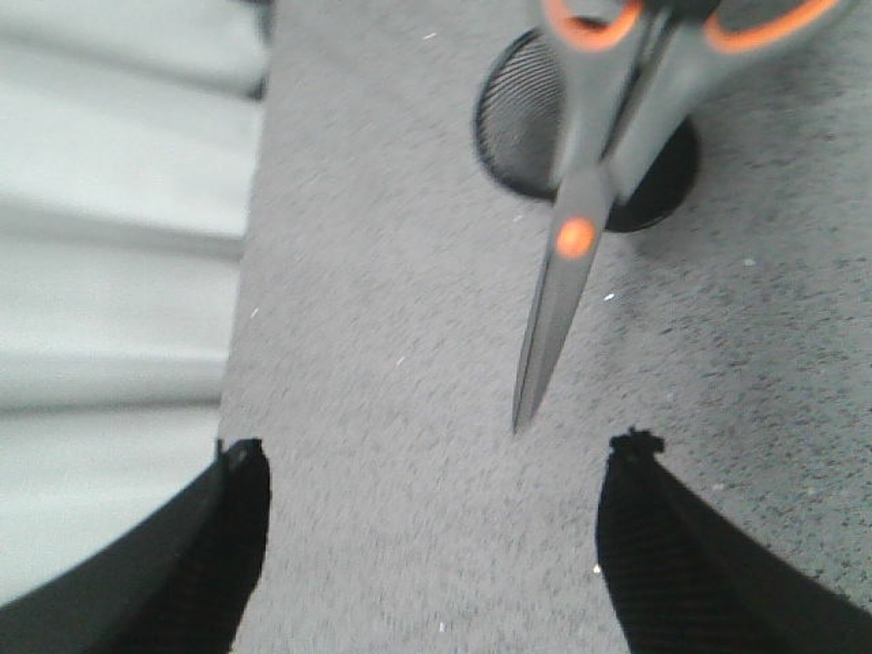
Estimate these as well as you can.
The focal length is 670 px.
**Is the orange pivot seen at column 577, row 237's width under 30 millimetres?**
yes

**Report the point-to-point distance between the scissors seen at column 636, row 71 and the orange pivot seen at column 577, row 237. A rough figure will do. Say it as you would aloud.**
fifty millimetres

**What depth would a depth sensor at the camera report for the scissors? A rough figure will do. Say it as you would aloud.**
one hundred eighty-one millimetres

